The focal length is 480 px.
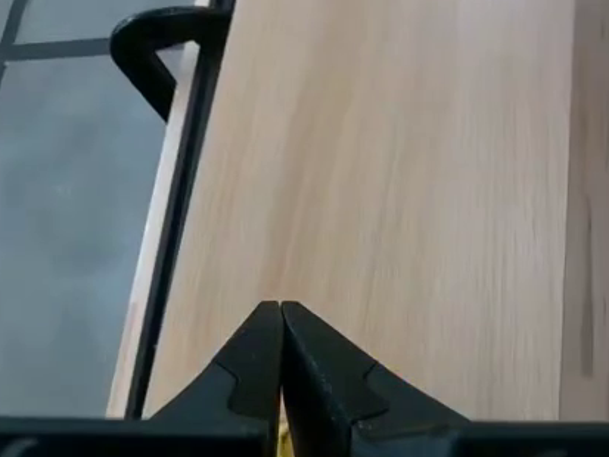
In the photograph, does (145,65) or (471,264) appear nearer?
(471,264)

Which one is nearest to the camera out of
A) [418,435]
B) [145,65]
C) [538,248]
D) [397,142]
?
[418,435]

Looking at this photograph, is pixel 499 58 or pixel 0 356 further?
pixel 0 356

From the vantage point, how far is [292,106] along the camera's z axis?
0.915ft

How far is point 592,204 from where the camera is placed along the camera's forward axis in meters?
0.279

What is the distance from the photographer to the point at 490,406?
0.219 m

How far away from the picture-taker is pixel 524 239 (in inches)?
9.34

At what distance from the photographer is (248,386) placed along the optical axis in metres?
0.064

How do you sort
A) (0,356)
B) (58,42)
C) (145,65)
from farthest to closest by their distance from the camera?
(58,42), (0,356), (145,65)

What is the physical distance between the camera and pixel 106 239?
1.279 meters

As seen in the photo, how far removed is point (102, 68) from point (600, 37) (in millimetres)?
1471

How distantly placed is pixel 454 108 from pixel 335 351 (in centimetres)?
21.3

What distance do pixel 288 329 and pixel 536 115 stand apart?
0.701ft

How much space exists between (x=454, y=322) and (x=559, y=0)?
176mm

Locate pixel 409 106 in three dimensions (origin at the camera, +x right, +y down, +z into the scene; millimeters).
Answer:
(55, -65, 266)

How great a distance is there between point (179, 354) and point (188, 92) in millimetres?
177

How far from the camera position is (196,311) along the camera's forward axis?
0.254 meters

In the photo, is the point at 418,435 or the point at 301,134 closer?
the point at 418,435

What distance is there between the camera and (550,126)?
0.249m

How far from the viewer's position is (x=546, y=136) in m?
0.248

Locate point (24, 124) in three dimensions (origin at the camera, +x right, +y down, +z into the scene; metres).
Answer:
(-0.919, -0.344, 1.467)

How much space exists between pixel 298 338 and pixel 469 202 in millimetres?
183

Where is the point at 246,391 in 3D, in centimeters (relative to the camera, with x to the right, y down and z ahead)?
(-0.8, 2.2, 6.3)
